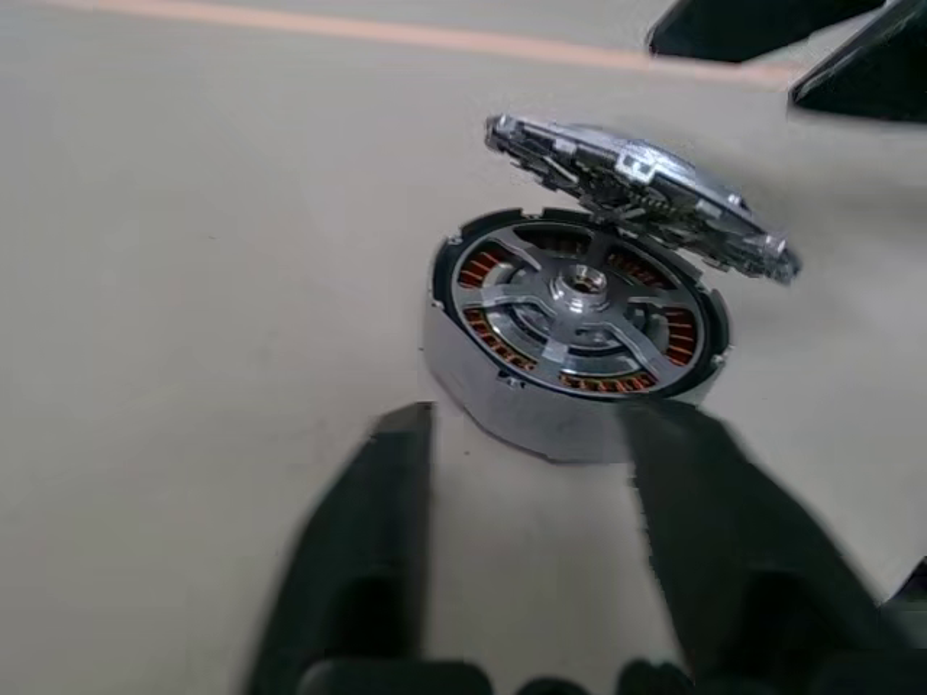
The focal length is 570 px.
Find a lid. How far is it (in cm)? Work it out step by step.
Pixel: (629, 181)
Endpoints: (490, 118), (800, 264)
Apparent size = √((800 - 490)² + (264 - 118)²) = 343 px
Real size ≈ 8.8 cm
Distance = focal length × real size / apparent size = 570 × 8.8 / 343 = 14.6 cm
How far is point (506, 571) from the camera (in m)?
0.125
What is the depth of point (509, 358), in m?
0.142
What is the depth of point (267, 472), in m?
0.134
